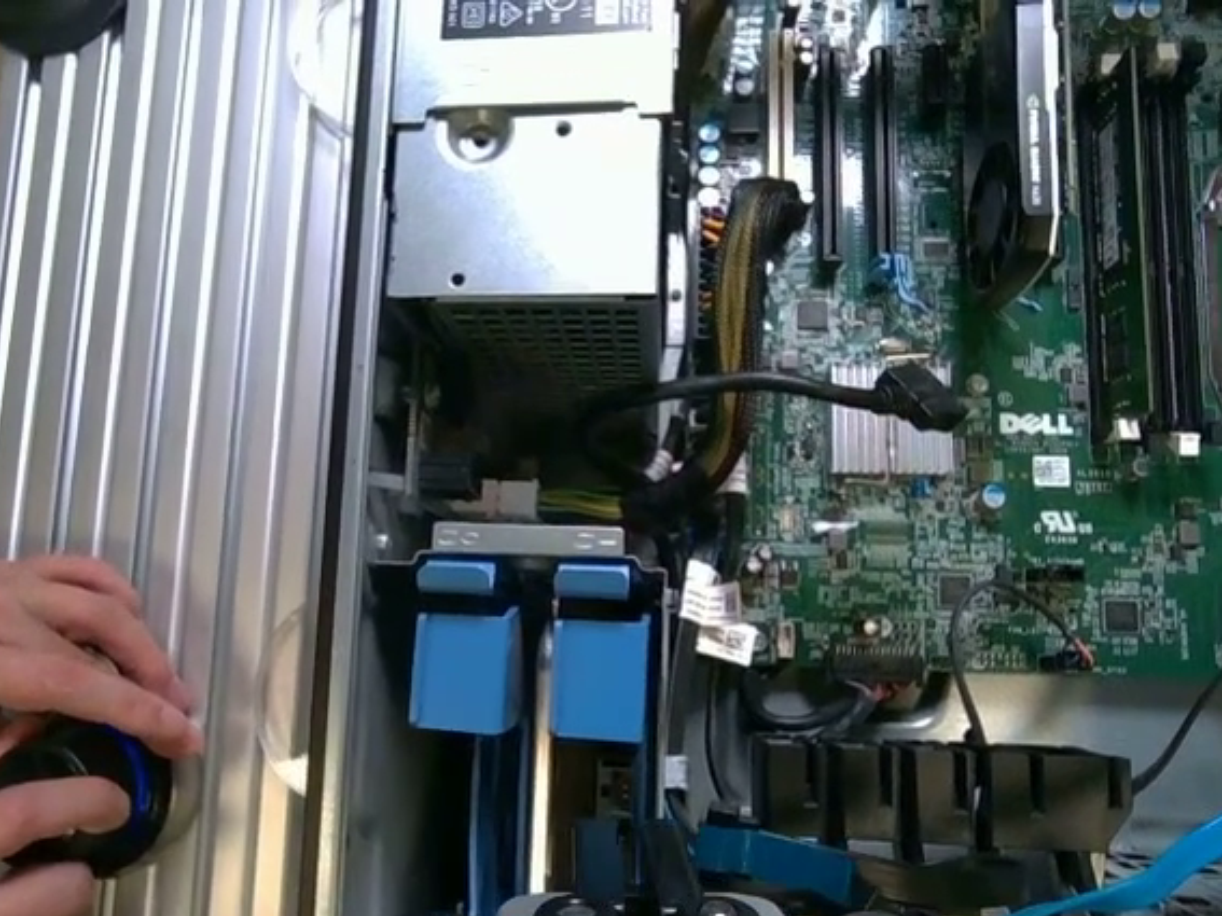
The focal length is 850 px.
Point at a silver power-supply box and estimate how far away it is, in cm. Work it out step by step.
Position in the image: (531, 106)
Endpoints: (393, 198), (660, 207)
Apparent size = √((660 − 393)² + (207 − 198)²) = 267 px
True size ≈ 6.3 cm
Depth = focal length × true size ÷ apparent size = 850 × 6.3 ÷ 267 = 20.1 cm
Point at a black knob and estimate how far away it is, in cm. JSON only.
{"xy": [72, 748], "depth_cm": 31.8}
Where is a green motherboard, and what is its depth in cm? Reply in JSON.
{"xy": [1134, 537], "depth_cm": 31.2}
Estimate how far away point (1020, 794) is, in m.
0.23
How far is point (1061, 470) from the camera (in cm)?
31.7
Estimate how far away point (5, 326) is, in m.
0.41
